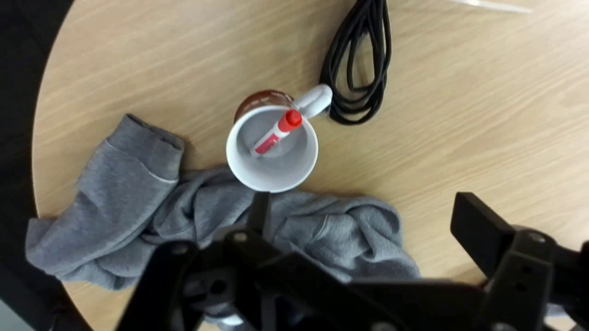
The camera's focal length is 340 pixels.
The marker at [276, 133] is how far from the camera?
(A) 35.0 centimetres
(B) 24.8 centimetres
A
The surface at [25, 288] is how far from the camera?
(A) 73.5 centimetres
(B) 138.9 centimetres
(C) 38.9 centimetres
B
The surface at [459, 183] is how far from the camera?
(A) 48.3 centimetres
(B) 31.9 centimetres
A
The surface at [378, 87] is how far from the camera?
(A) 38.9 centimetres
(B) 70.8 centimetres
A
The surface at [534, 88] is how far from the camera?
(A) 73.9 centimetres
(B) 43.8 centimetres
B
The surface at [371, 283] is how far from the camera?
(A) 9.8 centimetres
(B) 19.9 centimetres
A
